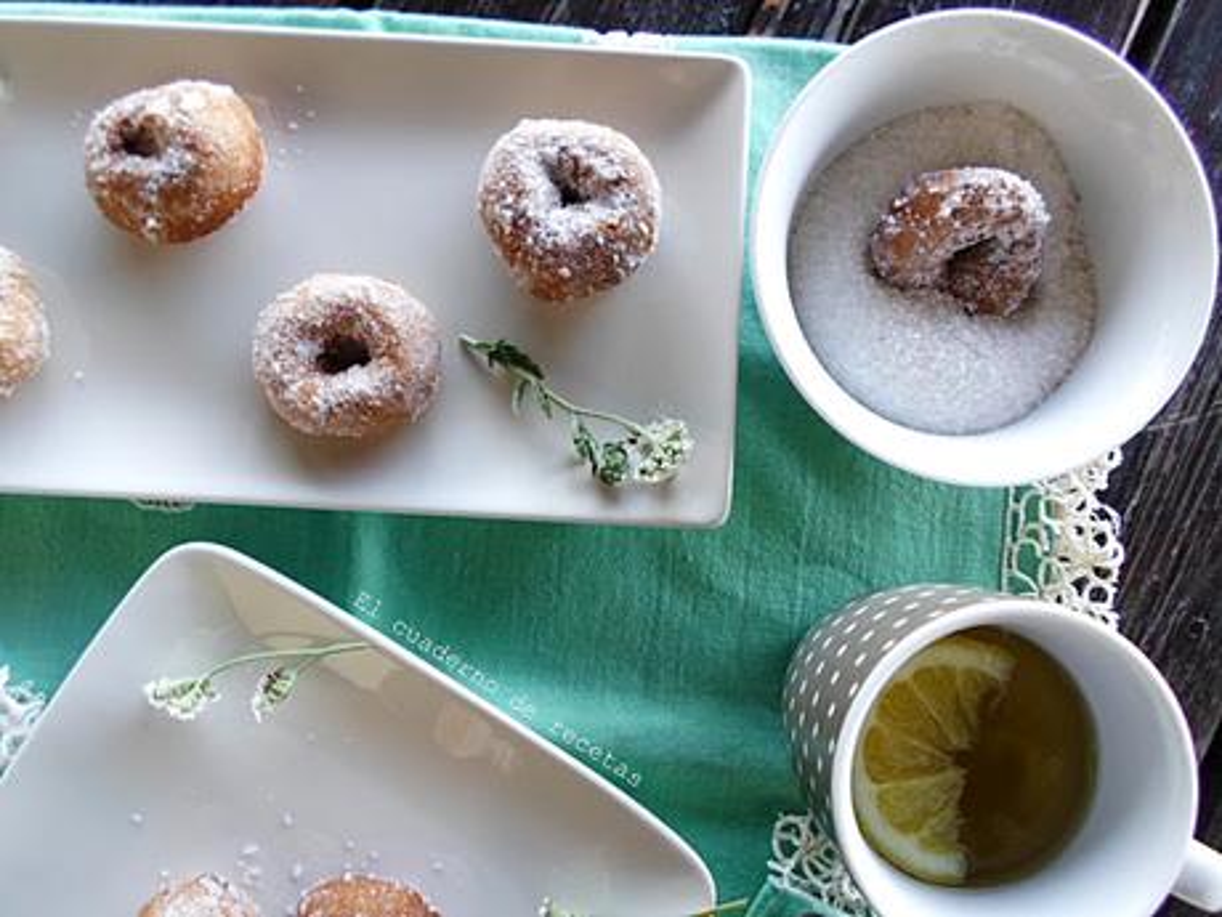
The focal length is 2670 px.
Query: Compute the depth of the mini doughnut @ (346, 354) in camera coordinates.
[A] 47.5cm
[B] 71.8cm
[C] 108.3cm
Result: [B] 71.8cm
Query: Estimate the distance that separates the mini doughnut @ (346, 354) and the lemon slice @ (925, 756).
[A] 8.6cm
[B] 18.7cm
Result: [B] 18.7cm
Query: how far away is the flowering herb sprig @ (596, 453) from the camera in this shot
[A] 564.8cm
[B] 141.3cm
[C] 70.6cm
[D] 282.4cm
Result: [C] 70.6cm
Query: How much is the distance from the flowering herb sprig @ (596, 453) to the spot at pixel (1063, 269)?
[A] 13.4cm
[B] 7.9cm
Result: [A] 13.4cm
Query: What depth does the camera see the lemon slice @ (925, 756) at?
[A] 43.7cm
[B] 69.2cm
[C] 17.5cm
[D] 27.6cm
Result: [B] 69.2cm
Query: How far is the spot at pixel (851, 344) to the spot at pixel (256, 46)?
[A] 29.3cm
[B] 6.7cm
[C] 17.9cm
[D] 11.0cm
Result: [C] 17.9cm
